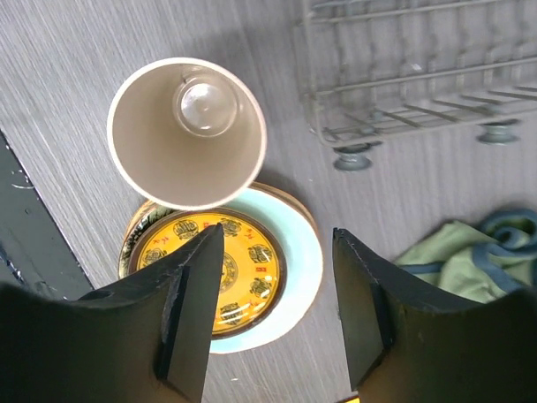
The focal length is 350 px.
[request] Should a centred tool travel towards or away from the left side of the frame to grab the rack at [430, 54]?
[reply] away from
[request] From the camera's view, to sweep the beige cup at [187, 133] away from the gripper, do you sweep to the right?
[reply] no
